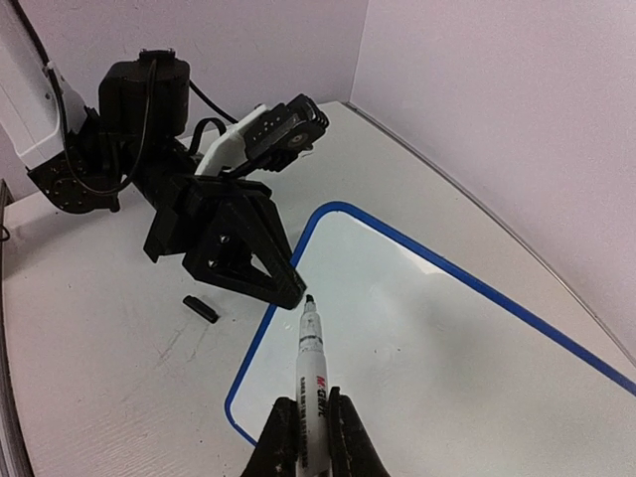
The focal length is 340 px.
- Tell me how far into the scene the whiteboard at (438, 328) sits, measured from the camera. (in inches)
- 7.1 inches.
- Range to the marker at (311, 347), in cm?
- 11.0 centimetres.
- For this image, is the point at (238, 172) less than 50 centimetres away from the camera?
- Yes.
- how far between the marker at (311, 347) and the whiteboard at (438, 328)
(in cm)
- 10.0 centimetres.
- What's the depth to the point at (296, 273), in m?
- 0.219 metres.
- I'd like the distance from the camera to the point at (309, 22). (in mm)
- 566 millimetres.
